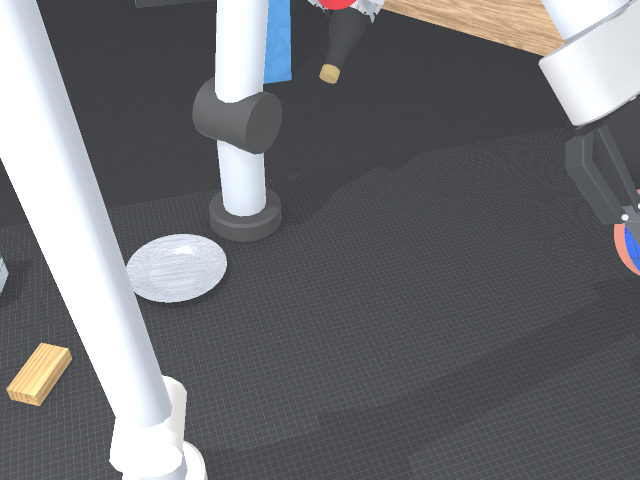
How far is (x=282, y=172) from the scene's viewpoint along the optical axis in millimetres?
2199

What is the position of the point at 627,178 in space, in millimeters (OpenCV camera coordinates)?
(222, -44, 459)

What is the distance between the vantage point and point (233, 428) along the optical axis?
0.726 metres

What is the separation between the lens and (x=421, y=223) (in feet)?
3.319

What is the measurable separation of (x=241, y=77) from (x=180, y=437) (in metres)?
0.465

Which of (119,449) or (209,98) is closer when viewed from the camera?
(119,449)

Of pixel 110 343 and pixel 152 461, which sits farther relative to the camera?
pixel 152 461

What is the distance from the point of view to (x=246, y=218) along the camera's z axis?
960 millimetres

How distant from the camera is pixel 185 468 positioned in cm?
63.9

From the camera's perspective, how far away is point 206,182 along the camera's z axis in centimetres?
214.8

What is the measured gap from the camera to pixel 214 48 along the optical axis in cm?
295.5

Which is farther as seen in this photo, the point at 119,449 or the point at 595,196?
the point at 119,449

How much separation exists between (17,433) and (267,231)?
0.431 metres

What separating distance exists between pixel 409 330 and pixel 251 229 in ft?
0.924

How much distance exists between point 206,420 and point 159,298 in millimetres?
200

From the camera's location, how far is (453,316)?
861 mm

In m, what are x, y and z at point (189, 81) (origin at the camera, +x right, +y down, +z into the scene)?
(-0.553, -0.672, 2.702)

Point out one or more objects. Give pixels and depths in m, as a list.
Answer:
- plate (176, 268): 0.920 m
